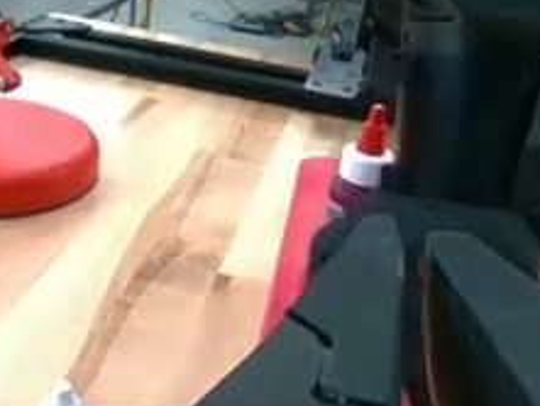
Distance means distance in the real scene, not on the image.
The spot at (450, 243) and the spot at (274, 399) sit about 4 centimetres from each other.
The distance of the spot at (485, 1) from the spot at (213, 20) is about 374 centimetres.
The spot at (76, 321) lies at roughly 41 centimetres from the camera.
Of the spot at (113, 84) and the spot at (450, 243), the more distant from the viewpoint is the spot at (113, 84).
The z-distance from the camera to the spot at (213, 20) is 382 centimetres.
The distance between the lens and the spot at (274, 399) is 6 centimetres.
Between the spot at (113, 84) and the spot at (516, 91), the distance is 55 centimetres.
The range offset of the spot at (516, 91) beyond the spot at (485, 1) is 6 centimetres.
